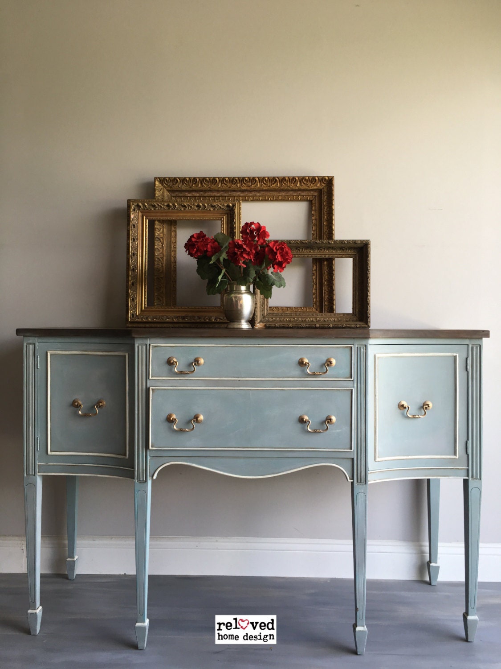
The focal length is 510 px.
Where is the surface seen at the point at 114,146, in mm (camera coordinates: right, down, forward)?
(-628, -866, 2336)

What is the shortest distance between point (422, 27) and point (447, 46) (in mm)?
140

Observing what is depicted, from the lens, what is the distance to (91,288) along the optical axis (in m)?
2.35

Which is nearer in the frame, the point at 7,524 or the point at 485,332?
the point at 485,332

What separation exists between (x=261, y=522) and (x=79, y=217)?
1.64m

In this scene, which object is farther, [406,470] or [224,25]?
[224,25]

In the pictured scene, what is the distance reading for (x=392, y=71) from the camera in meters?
2.29

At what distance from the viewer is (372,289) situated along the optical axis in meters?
2.30

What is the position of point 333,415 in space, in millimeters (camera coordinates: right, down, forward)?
(285, 277, 1738)

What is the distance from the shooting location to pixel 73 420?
1851 mm

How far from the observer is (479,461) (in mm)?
1815

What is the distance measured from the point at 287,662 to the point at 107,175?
2.10 metres

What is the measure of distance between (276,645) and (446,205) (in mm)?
1930

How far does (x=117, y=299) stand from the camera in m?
2.34

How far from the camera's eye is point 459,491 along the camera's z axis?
7.55 ft

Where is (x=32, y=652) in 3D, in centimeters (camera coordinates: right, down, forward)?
(-76, 111, 176)

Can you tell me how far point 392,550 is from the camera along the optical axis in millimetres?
2293

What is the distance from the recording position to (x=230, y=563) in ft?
7.55

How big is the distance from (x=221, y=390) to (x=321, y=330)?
0.40m

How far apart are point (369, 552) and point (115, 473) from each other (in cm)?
123
